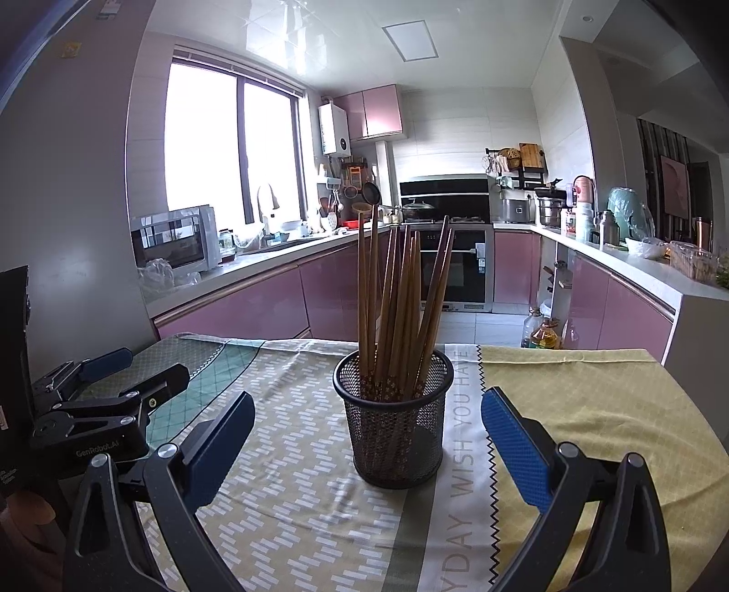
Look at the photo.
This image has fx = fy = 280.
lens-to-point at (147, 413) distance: 4.4 inches
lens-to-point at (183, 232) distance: 31.7 inches
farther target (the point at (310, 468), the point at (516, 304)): the point at (516, 304)
